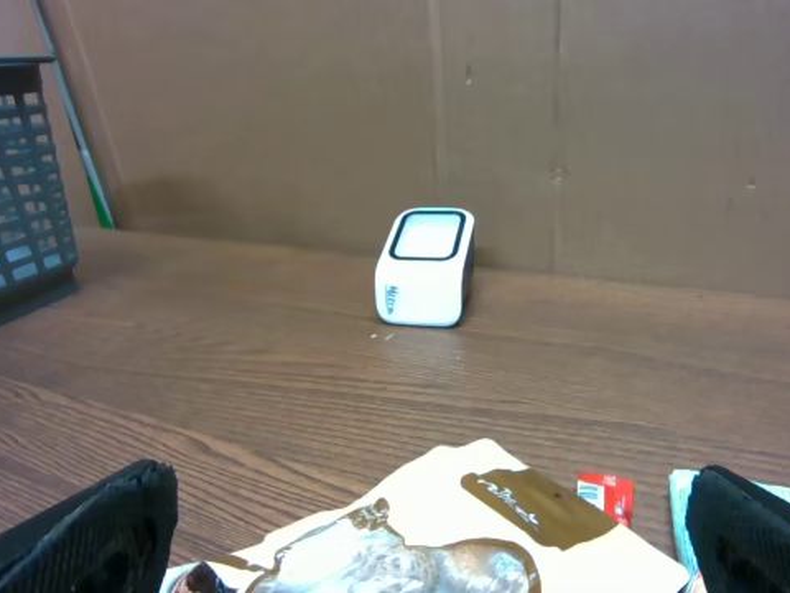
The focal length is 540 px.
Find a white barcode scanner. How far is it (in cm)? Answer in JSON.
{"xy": [423, 277], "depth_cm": 52.6}
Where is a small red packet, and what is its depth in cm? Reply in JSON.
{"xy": [606, 491], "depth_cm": 32.6}
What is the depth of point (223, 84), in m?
0.761
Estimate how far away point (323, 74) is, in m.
0.679
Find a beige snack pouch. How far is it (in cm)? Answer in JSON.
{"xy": [466, 524], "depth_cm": 28.4}
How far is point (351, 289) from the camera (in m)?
0.645
